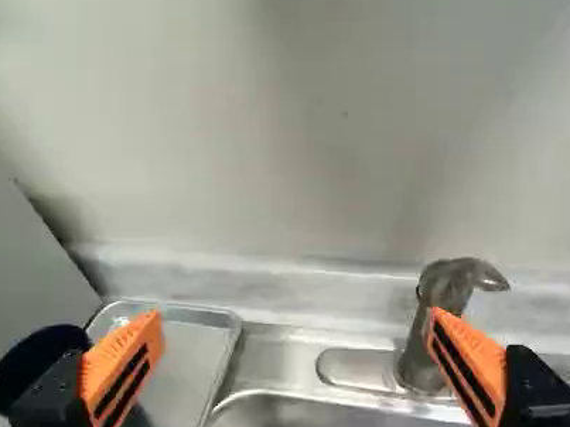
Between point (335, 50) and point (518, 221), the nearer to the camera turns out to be point (335, 50).
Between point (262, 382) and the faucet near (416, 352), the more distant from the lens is point (262, 382).
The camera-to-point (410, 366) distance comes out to 373 mm.
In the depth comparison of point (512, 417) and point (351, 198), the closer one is point (512, 417).
